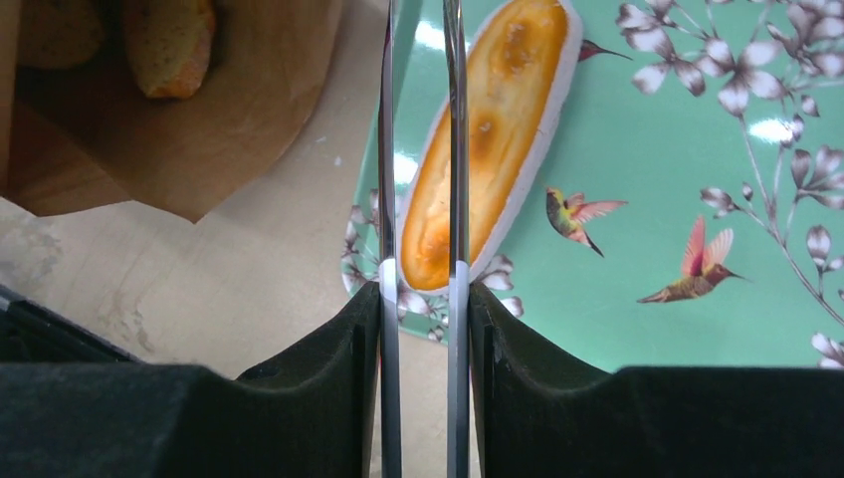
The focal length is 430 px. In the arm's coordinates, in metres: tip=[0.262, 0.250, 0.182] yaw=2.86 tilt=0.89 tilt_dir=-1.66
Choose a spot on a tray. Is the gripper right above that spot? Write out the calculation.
Tray: at (699, 138)
Spot straight below the gripper: (472, 265)
Error right in the picture ~ 0.141 m
Error up in the picture ~ 0.080 m
Picture right, in the arm's axes = (cos(yaw), sin(yaw)) = (cos(2.86), sin(2.86)) = (-0.961, 0.278)
Picture up, in the arm's axes = (-sin(yaw), cos(yaw)) = (-0.278, -0.961)
Move = error right * picture right + error up * picture up = 0.141 * (-0.961, 0.278) + 0.080 * (-0.278, -0.961) = (-0.158, -0.038) m
New position = tip + move = (0.262, 0.250) + (-0.158, -0.038) = (0.104, 0.212) m
Length of the move = sqrt((-0.158)**2 + (-0.038)**2) = 0.163 m
Lined up (within 0.02 m)? 0.163 >= 0.02, so no
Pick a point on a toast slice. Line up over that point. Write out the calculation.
Toast slice: at (168, 25)
Spot straight below the gripper: (472, 265)
Error right in the picture ~ -0.225 m
Error up in the picture ~ 0.173 m
Picture right, in the arm's axes = (cos(yaw), sin(yaw)) = (cos(2.86), sin(2.86)) = (-0.961, 0.278)
Picture up, in the arm's axes = (-sin(yaw), cos(yaw)) = (-0.278, -0.961)
Move = error right * picture right + error up * picture up = -0.225 * (-0.961, 0.278) + 0.173 * (-0.278, -0.961) = (0.168, -0.229) m
New position = tip + move = (0.262, 0.250) + (0.168, -0.229) = (0.430, 0.021) m
Length of the move = sqrt(0.168**2 + (-0.229)**2) = 0.284 m
Lined up before moving (within 0.02 m)? 0.284 >= 0.02, so no
